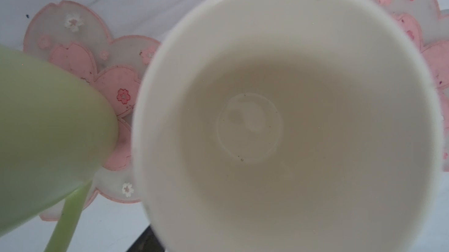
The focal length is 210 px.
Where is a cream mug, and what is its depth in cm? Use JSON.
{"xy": [299, 223], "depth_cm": 7.8}
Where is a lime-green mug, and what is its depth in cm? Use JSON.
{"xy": [21, 137], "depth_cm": 7.2}
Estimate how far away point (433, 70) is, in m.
0.166
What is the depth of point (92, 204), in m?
0.159
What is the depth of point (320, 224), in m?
0.073
